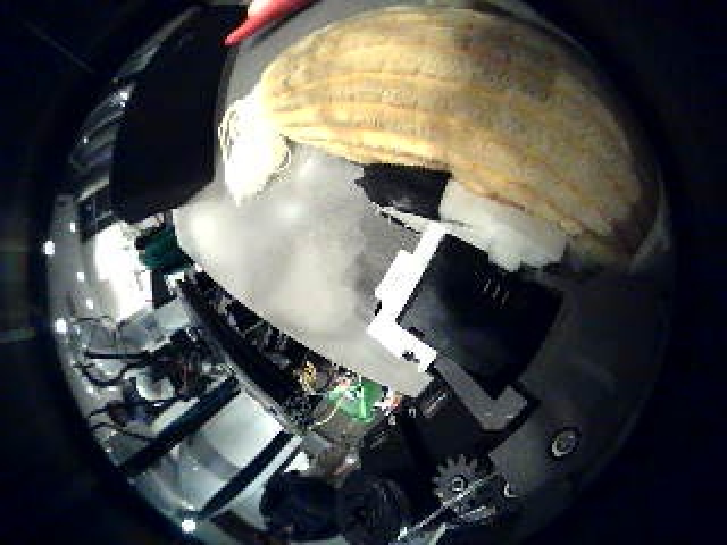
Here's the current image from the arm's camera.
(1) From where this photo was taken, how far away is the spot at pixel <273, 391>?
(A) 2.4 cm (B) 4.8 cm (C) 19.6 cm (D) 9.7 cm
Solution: C
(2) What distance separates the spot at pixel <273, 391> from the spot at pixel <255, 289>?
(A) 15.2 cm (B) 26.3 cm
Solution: A
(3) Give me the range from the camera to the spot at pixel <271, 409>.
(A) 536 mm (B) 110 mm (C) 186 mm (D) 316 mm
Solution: C
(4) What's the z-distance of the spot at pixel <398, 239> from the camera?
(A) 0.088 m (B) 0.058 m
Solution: A
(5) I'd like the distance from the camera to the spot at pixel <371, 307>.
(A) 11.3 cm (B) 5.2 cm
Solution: A
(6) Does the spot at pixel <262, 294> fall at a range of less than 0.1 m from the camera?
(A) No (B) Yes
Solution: A
